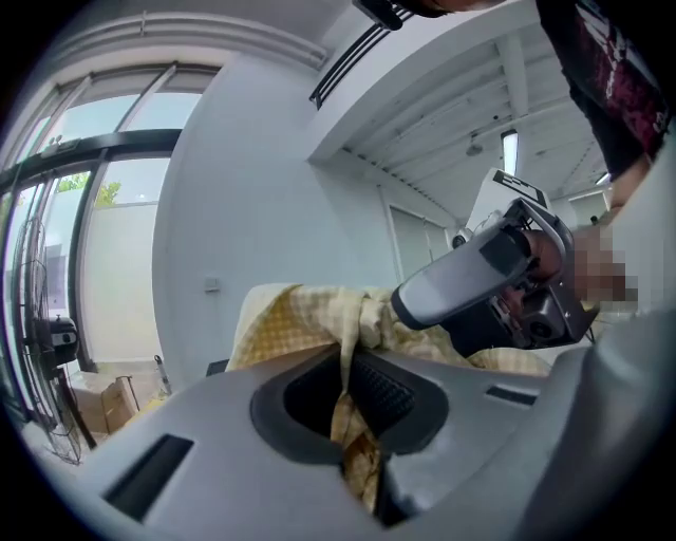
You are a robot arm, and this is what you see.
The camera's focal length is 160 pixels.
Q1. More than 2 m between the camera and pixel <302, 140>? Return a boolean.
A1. False

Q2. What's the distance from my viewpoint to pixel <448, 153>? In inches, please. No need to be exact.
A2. 66 in or so.

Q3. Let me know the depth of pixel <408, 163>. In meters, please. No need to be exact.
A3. 1.92 m from the camera.

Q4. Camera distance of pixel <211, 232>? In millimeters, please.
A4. Its depth is about 836 mm.

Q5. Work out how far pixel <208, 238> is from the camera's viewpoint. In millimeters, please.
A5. Maybe 821 mm.

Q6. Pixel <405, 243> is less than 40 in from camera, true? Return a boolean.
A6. False

